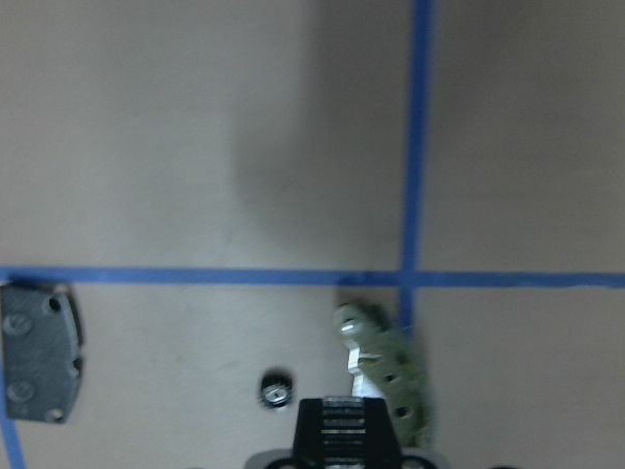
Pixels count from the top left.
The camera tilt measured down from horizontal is 70°.
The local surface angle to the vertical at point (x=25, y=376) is 84°.
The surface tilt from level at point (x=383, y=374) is 18°.
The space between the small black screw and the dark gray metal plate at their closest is 10cm.
